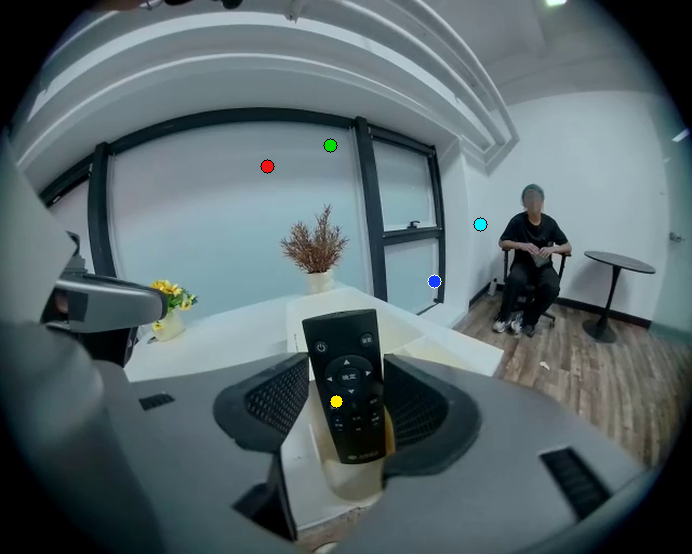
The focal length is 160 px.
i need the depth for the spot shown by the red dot 0.790 meters
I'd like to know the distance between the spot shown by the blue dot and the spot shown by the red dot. 1.857 meters
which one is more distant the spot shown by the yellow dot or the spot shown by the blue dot the spot shown by the blue dot
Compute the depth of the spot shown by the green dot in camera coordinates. 0.934 meters
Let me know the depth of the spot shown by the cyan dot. 1.568 meters
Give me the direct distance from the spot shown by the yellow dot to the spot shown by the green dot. 1.285 meters
